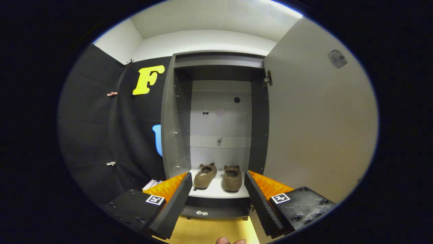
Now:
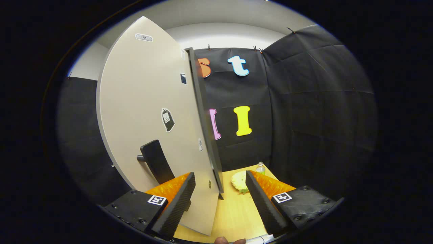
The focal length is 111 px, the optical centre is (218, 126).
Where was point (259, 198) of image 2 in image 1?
on the gripper
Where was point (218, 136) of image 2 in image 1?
hidden
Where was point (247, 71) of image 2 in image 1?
hidden
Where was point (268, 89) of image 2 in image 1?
hidden
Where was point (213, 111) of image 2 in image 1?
hidden
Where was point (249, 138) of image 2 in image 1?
hidden
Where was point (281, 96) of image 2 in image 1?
hidden
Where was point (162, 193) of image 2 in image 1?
on the gripper
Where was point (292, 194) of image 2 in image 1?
on the gripper
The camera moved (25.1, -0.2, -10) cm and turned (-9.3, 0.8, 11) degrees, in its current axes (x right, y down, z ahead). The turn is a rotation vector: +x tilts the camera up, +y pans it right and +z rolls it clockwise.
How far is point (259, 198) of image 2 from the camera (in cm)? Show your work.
Match in image 1: it moves with the camera, so can't triangulate
Depth by eye ≈ 8.1 cm
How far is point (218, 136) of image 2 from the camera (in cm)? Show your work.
Match in image 1: hidden, so can't triangulate
Depth by eye ≈ 103.1 cm
